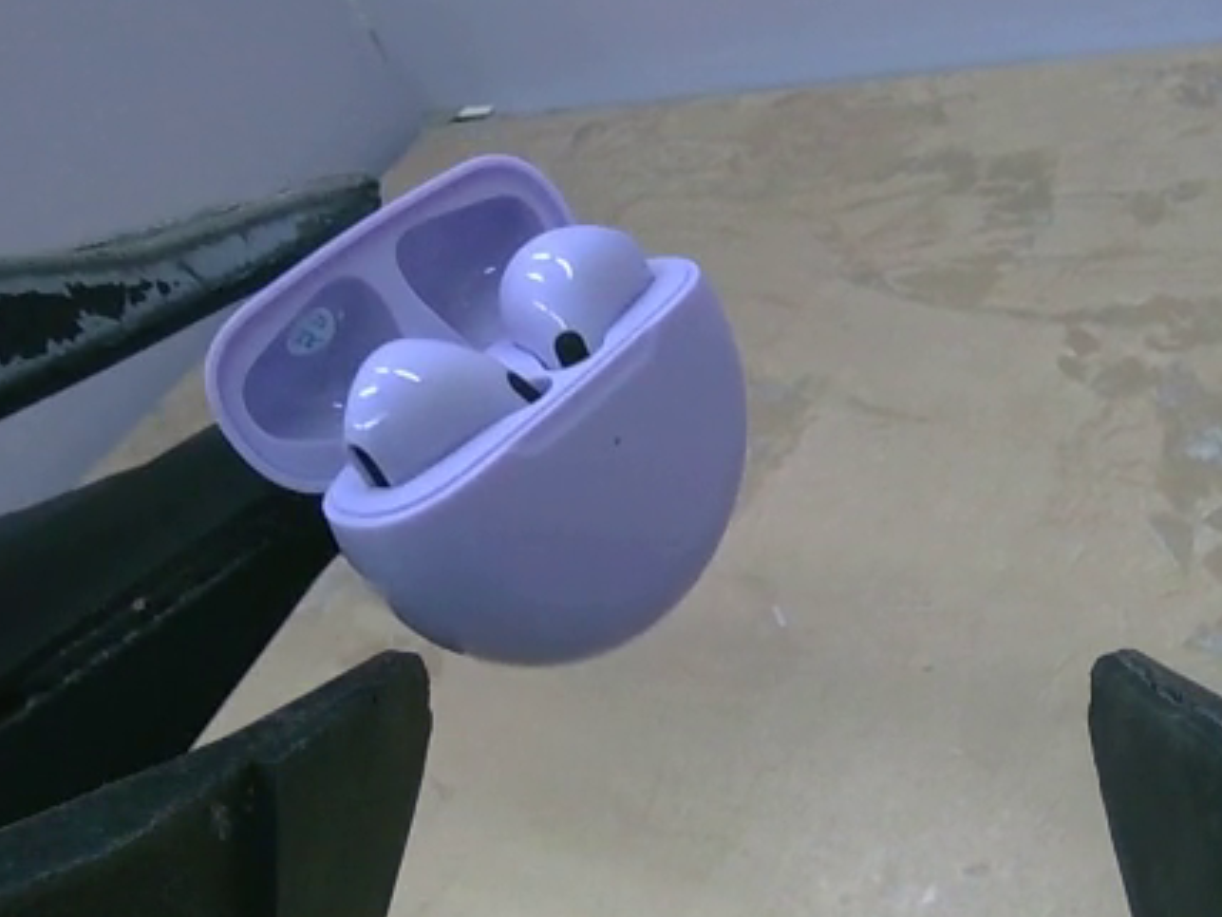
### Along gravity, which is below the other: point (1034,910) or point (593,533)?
point (1034,910)

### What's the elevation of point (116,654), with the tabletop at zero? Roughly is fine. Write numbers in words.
one hundred ninety-one millimetres

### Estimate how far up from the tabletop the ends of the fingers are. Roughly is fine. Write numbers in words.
one hundred forty millimetres

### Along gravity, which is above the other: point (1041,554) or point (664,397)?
point (664,397)

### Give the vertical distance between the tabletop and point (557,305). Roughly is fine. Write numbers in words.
one hundred ninety-eight millimetres

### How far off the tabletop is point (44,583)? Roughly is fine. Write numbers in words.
one hundred ninety-nine millimetres

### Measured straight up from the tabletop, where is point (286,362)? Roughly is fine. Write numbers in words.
two hundred five millimetres

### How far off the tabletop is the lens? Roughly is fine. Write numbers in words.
two hundred fifty-four millimetres

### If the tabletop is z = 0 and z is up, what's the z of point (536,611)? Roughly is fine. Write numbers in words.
one hundred eighty-one millimetres

